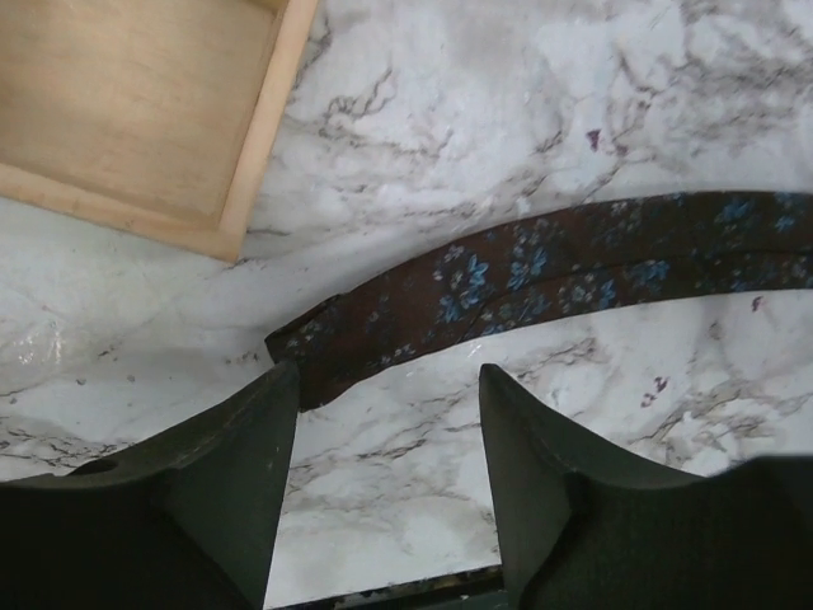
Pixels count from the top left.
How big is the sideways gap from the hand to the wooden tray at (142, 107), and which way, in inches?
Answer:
3.0 in left
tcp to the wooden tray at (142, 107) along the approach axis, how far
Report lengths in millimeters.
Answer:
about 63 mm
